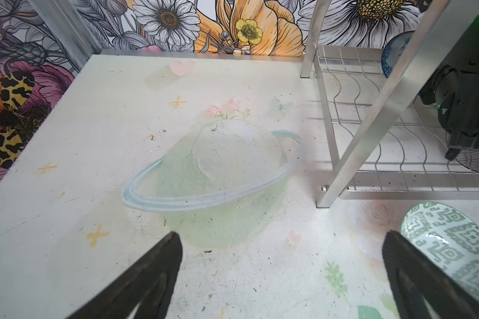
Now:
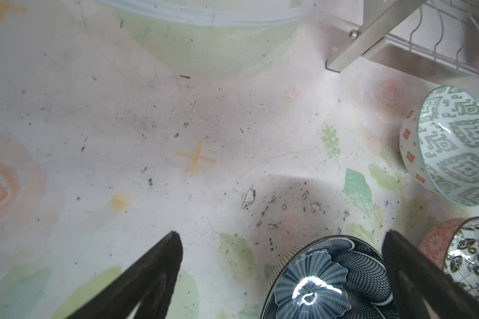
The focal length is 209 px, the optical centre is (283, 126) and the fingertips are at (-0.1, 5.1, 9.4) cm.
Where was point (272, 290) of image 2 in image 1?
out of view
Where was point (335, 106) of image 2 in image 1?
[332, 241]
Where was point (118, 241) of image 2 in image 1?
out of view
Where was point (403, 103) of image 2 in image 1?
[396, 218]
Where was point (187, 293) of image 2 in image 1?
out of view
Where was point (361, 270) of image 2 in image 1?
out of view
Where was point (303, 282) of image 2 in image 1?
out of view
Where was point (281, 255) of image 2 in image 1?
out of view
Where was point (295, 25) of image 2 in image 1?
[286, 179]
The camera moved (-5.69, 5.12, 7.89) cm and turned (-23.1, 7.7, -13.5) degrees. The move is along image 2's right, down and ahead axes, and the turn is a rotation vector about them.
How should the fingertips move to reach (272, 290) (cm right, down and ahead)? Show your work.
Same point in image 1: out of view, so can't triangulate
Estimated depth ≈ 14.4 cm
Right of the camera ≈ -0.8 cm
Down from the camera ≈ 10.6 cm
Offset = (right, down, depth) − fingertips = (-0.8, 10.6, 14.4) − (-0.1, 5.1, 9.4) = (-0.7, 5.5, 5.0) cm
Is that point where the fingertips would close? no
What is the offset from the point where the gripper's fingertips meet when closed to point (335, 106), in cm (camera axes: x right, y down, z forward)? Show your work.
Same point in image 1: (332, 241)
Lens distortion: small
With the camera's turn undone = (332, 241) rotated by (23.1, -7.7, 13.5) degrees = (284, 150)
Shift in x = 284 − 335 = -51 px
Pixels from centre = 284 − 283 = 1 px
Depth = (focal length × move right − pixels from centre × move ahead) / shift = (209 × (-5.69) − 1 × 7.89) / (-51) = (-1189.21 − 7.89) / (-51) = -1197.1 / (-51) = 23.5 cm
Right of the camera ≈ 5.8 cm
Down from the camera ≈ -2.1 cm
Offset = (right, down, depth) − fingertips = (5.8, -2.1, 23.5) − (-0.1, 5.1, 9.4) = (5.9, -7.2, 14.1) cm
Is that point where the fingertips would close? no
